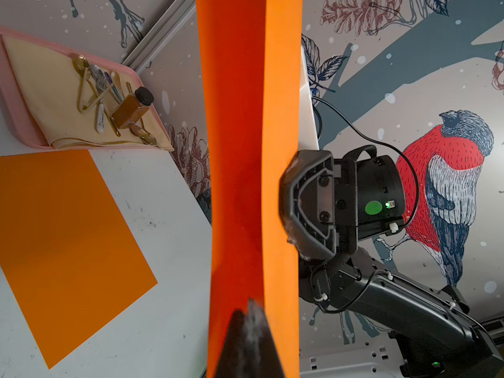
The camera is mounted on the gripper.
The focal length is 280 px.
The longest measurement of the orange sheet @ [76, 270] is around 0.293 meters.
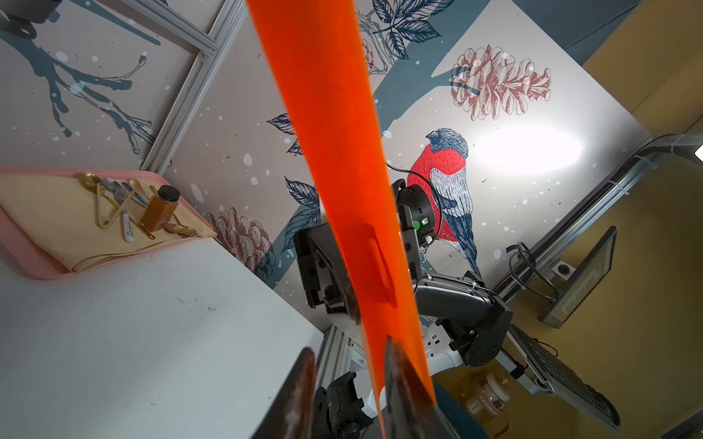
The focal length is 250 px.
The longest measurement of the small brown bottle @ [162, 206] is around 0.116 meters.
